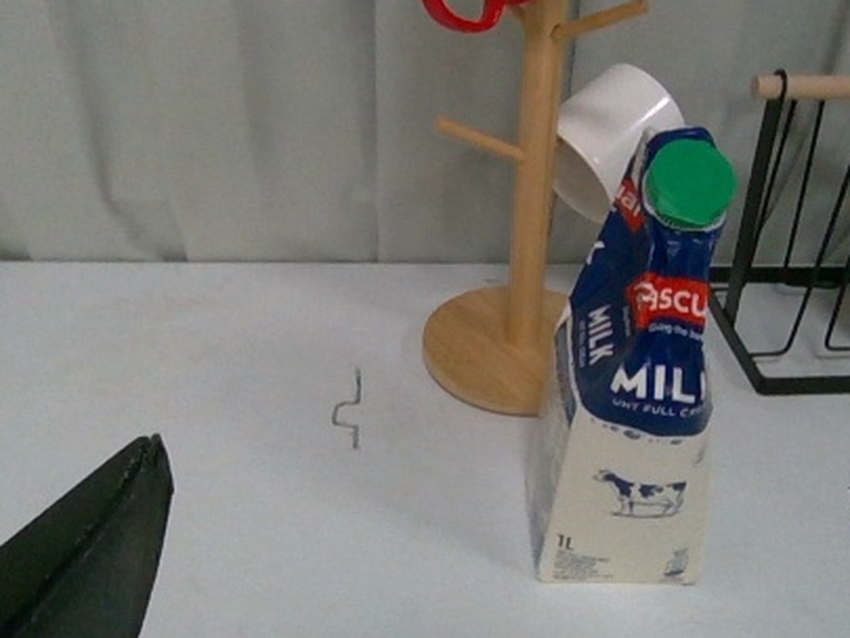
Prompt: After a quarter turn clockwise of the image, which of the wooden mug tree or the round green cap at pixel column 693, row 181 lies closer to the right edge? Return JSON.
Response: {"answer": "the round green cap"}

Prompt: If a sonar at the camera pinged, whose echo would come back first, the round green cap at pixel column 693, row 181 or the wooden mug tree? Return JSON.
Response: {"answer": "the round green cap"}

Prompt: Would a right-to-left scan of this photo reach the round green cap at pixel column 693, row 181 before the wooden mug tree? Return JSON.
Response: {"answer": "yes"}

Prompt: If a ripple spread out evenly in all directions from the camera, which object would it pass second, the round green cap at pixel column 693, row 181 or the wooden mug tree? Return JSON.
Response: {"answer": "the wooden mug tree"}

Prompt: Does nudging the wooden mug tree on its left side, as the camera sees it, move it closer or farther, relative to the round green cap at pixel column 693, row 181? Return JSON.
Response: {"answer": "closer"}

